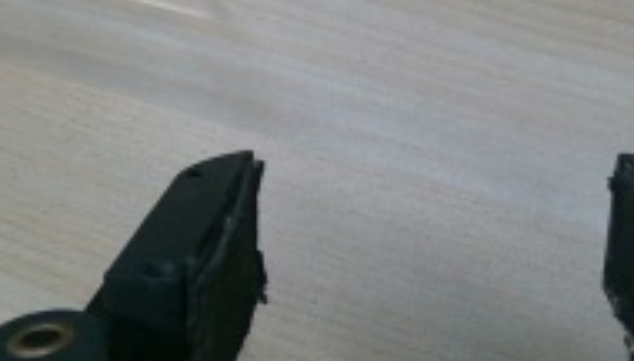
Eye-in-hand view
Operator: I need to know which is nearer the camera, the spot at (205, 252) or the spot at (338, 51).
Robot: The spot at (205, 252)
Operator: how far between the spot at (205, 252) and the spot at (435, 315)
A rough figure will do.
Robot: 7 cm
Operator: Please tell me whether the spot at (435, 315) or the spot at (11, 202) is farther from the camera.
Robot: The spot at (11, 202)
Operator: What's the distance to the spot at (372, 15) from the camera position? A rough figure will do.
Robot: 17 cm
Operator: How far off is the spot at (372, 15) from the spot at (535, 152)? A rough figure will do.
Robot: 5 cm
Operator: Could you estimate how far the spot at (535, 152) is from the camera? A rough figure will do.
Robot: 14 cm
